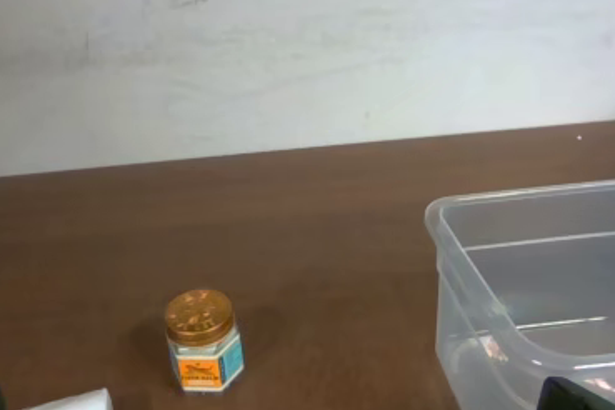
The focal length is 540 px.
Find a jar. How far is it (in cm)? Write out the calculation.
Location: (199, 315)
Edges: (194, 290), (213, 392)
Apparent size = √((213 − 194)² + (392 − 290)²) = 104 px
Physical size ≈ 5.9 cm
Depth = focal length × physical size / apparent size = 540 × 5.9 / 104 = 30.6 cm
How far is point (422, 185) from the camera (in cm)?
52.3
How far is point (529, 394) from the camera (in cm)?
20.3
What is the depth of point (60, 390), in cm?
32.8
